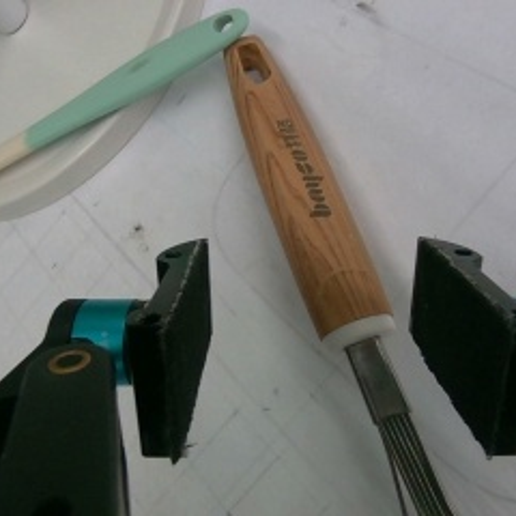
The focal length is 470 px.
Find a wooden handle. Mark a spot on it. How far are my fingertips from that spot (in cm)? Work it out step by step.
Where the fingertips would meet: pixel (302, 284), depth ≈ 11.2 cm
Wooden handle: pixel (325, 252), depth ≈ 13.2 cm
Ahead = object depth - fingertip depth = 13.2 - 11.2 = 2.0 cm
Right of the fingertips ≈ 0.8 cm
Down from the fingertips ≈ -0.8 cm
Distance = √(ahead² + right² + down²) = √(2.0² + 0.8² + (-0.8)²) = 2.3 cm
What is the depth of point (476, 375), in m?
0.078
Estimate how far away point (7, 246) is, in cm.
21.2
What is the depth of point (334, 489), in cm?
13.3
